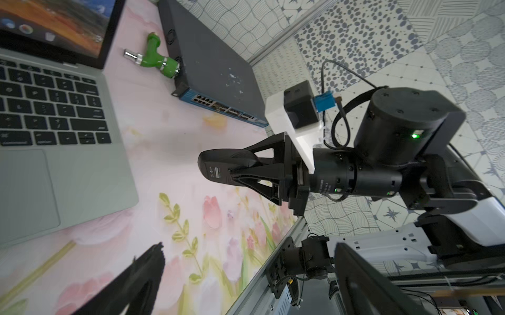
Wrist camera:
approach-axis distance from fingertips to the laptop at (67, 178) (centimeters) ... 11.5
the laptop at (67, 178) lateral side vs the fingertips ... left
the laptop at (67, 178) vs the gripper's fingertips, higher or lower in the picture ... higher
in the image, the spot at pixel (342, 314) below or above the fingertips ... below
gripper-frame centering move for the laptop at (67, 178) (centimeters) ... left 21.9, down 3.4
